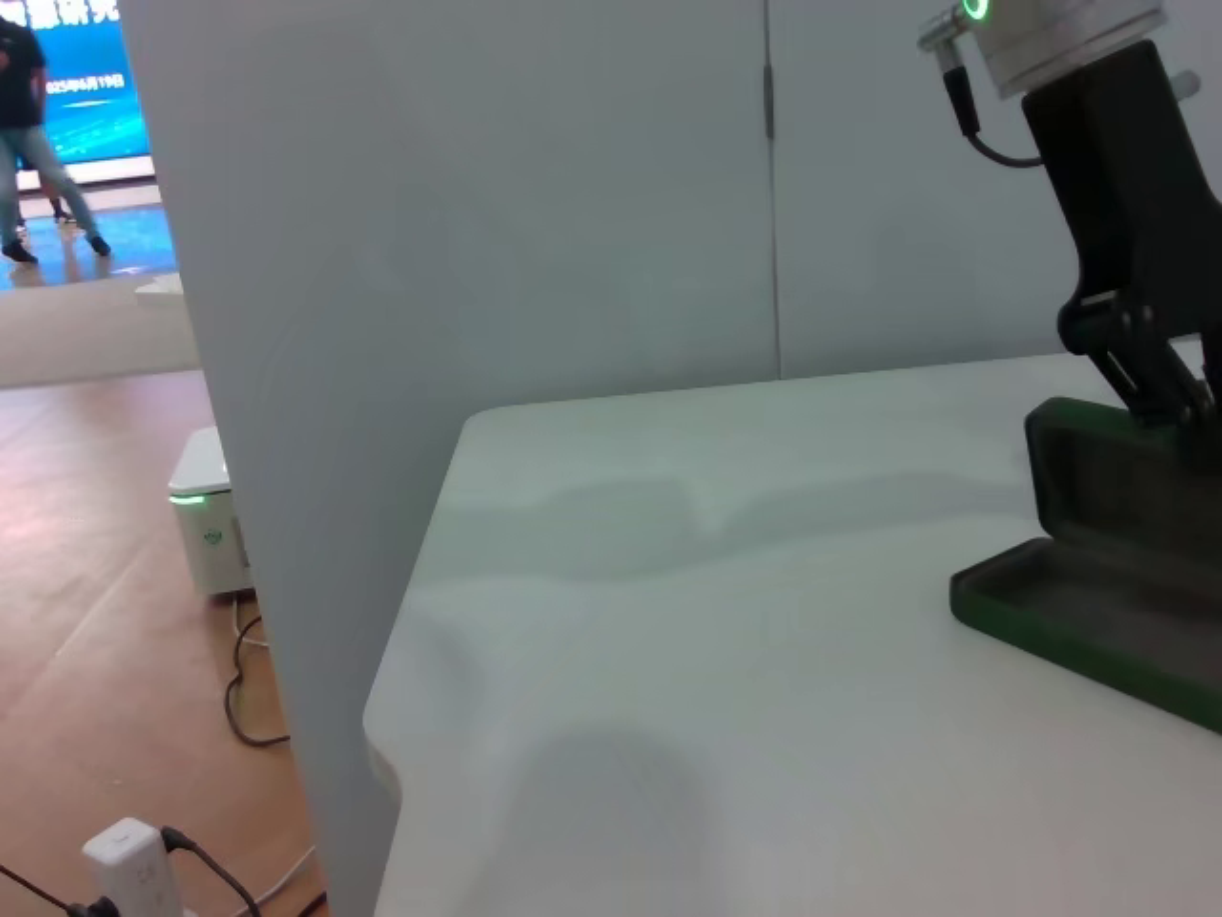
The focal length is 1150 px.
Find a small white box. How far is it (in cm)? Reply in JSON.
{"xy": [201, 495], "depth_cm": 210.4}
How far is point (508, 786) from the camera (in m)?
0.38
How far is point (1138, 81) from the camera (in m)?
0.38
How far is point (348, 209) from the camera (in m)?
0.71
